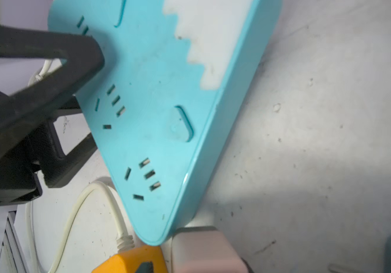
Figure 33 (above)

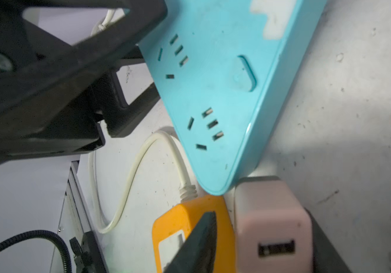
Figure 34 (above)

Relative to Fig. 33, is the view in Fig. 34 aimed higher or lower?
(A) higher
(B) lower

B

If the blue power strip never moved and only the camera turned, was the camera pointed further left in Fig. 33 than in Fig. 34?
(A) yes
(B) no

B

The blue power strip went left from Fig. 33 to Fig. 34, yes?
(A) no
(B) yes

A

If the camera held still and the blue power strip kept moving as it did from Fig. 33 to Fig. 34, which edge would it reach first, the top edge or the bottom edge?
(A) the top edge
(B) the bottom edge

A

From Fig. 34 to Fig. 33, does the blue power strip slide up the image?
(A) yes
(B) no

B

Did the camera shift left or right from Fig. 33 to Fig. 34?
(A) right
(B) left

B

